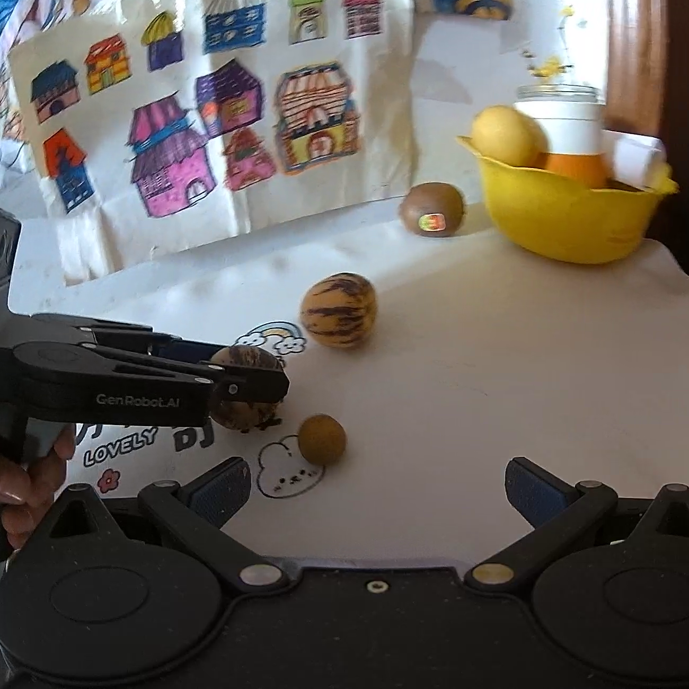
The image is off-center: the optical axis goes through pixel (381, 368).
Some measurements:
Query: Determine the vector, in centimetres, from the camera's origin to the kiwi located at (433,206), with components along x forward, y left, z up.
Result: (35.7, -5.3, 15.2)
